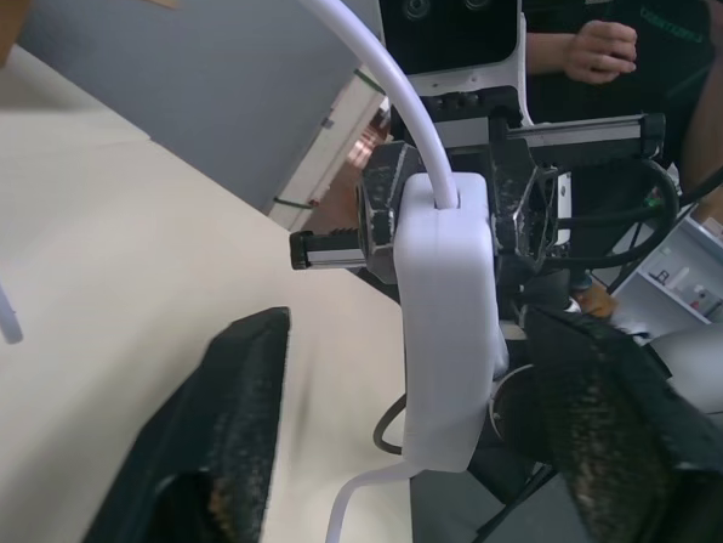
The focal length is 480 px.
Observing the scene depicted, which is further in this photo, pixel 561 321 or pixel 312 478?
pixel 312 478

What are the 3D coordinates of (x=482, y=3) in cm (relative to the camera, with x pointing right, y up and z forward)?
(3.7, 8.3, 14.6)

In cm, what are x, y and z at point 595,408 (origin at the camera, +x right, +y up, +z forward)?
(3.6, -2.1, 7.1)

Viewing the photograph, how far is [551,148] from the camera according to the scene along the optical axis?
0.515 ft

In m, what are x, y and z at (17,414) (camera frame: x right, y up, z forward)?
(-0.153, -0.064, 0.212)

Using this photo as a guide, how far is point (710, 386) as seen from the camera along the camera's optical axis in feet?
0.791

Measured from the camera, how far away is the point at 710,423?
0.063 m

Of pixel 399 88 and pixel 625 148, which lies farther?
pixel 625 148

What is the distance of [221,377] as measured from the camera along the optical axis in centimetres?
7.3

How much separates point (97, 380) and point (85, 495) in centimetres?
6.7

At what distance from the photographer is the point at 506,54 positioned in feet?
0.491

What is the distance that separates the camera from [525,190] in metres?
0.100

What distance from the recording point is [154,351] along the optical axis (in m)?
0.295

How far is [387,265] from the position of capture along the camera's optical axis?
3.63 inches

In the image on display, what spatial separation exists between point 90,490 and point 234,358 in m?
0.178

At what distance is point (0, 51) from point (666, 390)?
2.215 feet

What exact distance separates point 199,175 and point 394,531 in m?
0.463

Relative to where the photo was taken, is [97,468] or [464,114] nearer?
[464,114]

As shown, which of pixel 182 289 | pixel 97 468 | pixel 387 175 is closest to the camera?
pixel 387 175

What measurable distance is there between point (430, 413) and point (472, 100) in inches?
4.14

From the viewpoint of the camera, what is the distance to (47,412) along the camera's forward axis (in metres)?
0.221

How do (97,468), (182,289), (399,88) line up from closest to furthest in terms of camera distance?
(399,88), (97,468), (182,289)

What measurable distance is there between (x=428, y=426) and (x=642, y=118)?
12.0cm
